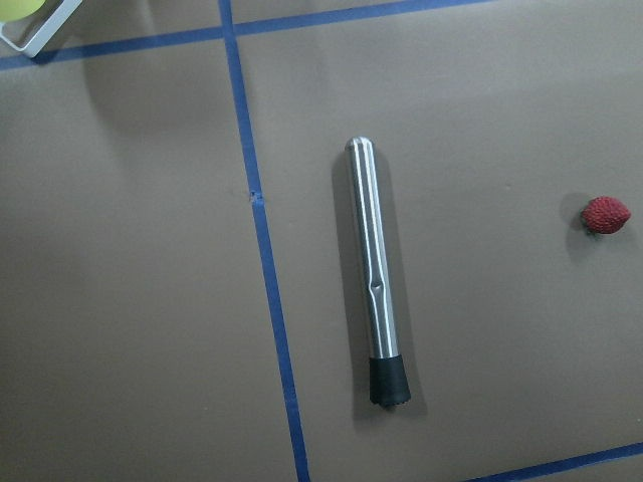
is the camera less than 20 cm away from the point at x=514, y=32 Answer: no
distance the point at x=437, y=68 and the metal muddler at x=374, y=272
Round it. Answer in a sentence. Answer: The distance is about 18 cm.
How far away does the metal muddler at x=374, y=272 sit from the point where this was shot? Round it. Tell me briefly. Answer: Close to 36 cm.
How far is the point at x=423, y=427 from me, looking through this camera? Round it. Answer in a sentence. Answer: The point at x=423, y=427 sits about 38 cm away.
